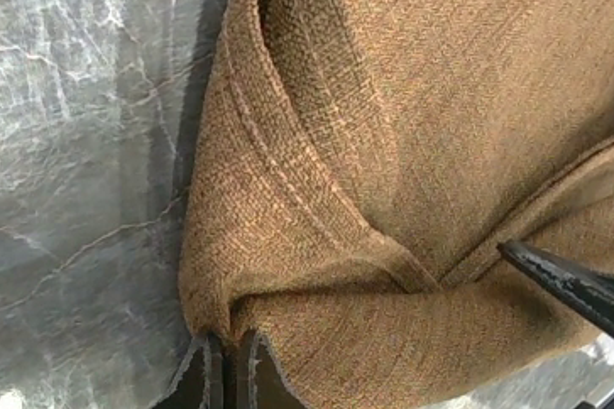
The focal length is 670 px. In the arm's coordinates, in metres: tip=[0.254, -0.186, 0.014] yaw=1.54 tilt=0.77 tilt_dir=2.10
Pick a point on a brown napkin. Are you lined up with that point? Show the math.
Brown napkin: at (464, 43)
Where the gripper would land if lowered straight down: (206, 331)
Offset right in the image: about 0.084 m
Offset up in the image: about 0.056 m
Image right, in the arm's axes = (cos(yaw), sin(yaw)) = (cos(1.54), sin(1.54)) = (0.031, 1.000)
Image up, in the arm's axes = (-sin(yaw), cos(yaw)) = (-1.000, 0.031)
Move = offset right * image right + offset up * image up = 0.084 * (0.031, 1.000) + 0.056 * (-1.000, 0.031) = (-0.053, 0.086) m
Goal = tip + move = (0.254, -0.186) + (-0.053, 0.086) = (0.201, -0.100) m
Length of the move = sqrt((-0.053)^2 + 0.086^2) = 0.101 m
Lined up (within 0.02 m)? 0.101 >= 0.02, so no
